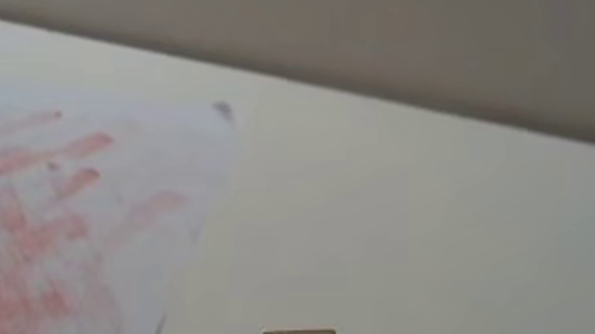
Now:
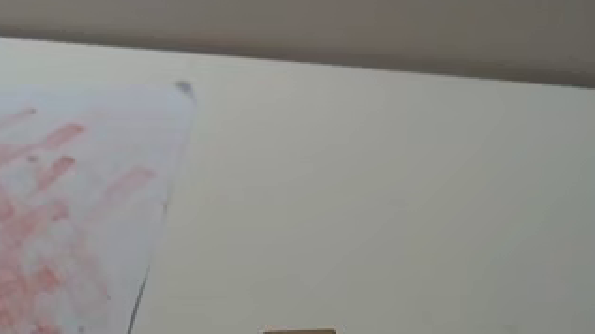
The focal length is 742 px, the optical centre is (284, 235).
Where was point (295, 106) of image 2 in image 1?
[342, 145]
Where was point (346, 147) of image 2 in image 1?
[393, 197]
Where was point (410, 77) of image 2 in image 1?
[466, 130]
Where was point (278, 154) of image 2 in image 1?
[320, 196]
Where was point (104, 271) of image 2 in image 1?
[119, 302]
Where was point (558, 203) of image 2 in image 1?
out of view
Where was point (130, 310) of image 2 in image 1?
out of view
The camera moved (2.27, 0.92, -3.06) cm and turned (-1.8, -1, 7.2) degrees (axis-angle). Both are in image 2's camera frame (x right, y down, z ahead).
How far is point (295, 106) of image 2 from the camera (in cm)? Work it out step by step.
In image 1: (342, 145)
Lens distortion: small
Without the rotation = (342, 145) rotated by (1.8, 1, -7.2) degrees = (342, 114)
Parallax in x = 342 − 295 = 47 px
Pixels from centre = 342 − 284 = 58 px
Depth = (focal length × move right − pixels from centre × move ahead) ÷ parallax = (742 × 2.27 − 58 × (-3.06)) ÷ 47 = (1684.34 − (-177.48)) ÷ 47 = 1861.82 ÷ 47 = 39.6 cm
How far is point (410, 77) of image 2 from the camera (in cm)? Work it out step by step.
In image 1: (466, 130)
Lens distortion: small
Without the rotation = (466, 130) rotated by (1.8, 1, -7.2) degrees = (465, 83)
Parallax in x = 465 − 410 = 55 px
Pixels from centre = 465 − 284 = 181 px
Depth = (focal length × move right − pixels from centre × move ahead) ÷ parallax = (742 × 2.27 − 181 × (-3.06)) ÷ 55 = (1684.34 − (-553.86)) ÷ 55 = 2238.2 ÷ 55 = 40.7 cm
